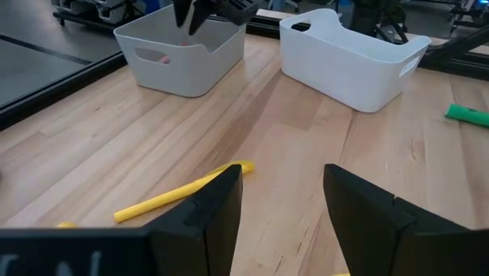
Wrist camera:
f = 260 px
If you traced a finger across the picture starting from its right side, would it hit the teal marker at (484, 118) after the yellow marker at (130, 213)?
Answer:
No
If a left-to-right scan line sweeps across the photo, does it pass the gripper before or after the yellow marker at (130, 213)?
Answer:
After
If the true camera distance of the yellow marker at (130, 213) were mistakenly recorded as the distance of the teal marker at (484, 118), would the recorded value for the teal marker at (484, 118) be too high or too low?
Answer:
Too low
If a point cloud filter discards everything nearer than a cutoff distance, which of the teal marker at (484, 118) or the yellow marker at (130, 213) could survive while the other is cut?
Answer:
The teal marker
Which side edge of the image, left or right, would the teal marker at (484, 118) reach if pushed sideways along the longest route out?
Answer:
Left
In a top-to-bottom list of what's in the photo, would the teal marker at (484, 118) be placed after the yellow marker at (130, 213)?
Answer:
No
